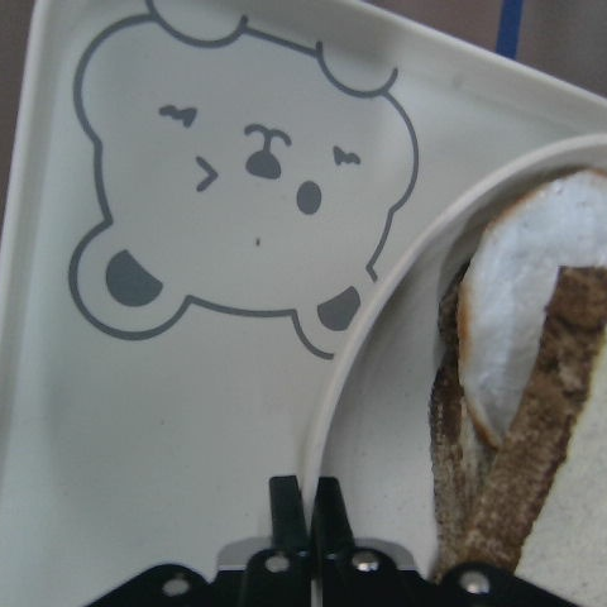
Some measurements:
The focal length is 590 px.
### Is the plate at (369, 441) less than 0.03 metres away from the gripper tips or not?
No.

